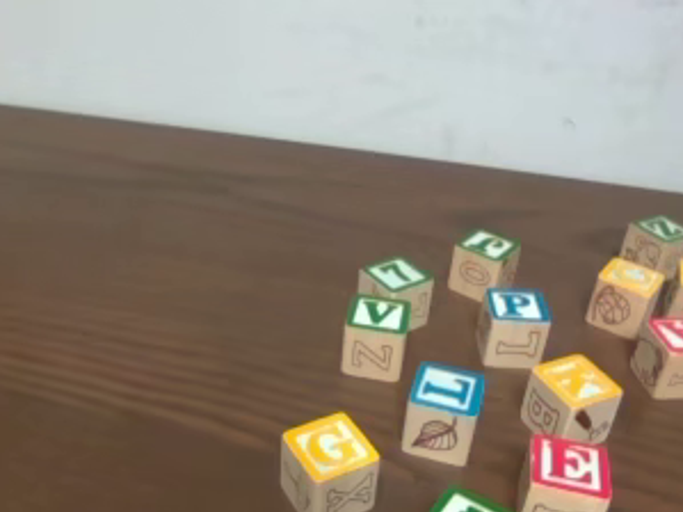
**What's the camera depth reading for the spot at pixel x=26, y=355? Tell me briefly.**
I'd say 373mm.

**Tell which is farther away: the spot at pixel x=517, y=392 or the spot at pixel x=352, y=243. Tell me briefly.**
I'd go with the spot at pixel x=352, y=243.

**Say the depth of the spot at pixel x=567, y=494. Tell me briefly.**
Maybe 281mm.

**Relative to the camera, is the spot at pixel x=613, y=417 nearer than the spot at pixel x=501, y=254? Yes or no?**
yes

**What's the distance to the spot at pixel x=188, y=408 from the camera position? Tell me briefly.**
I'd say 348mm.

